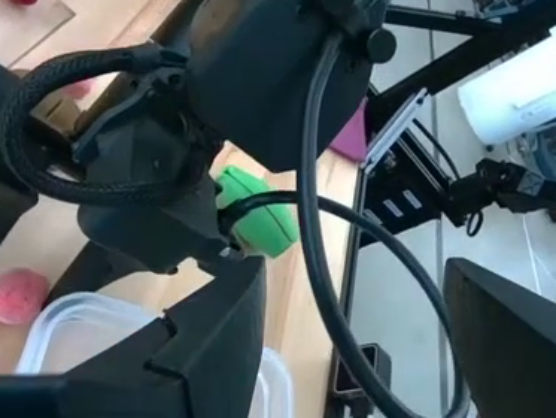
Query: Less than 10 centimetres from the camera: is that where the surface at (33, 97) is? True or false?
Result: False.
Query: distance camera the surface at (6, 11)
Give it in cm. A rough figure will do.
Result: 40 centimetres.
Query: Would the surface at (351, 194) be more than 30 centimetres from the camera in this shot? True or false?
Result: True.
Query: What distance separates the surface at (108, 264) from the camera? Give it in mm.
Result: 282 millimetres.
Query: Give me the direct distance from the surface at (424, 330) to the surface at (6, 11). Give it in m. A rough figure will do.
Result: 2.32 metres.
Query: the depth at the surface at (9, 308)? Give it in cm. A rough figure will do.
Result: 31 centimetres.
